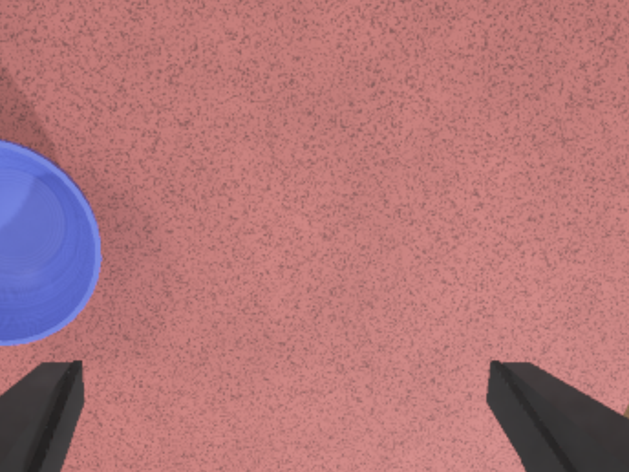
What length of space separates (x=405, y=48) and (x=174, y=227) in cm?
15.7

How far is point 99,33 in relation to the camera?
408 mm

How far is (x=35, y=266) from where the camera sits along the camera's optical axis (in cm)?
44.5

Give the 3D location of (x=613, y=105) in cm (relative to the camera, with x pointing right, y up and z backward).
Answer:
(15.7, 6.9, -44.3)

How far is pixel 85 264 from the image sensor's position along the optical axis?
1.400 ft

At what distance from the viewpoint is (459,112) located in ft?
1.435

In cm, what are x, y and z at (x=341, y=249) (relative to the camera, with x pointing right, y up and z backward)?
(1.5, -0.8, -46.1)

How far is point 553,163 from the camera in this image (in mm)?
452

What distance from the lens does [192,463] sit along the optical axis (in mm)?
506

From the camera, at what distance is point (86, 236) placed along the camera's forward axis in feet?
1.393

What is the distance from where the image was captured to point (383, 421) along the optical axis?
50.5 cm

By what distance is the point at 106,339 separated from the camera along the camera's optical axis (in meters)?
0.470

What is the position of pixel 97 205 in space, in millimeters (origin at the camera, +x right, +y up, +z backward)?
(-120, 17, -440)
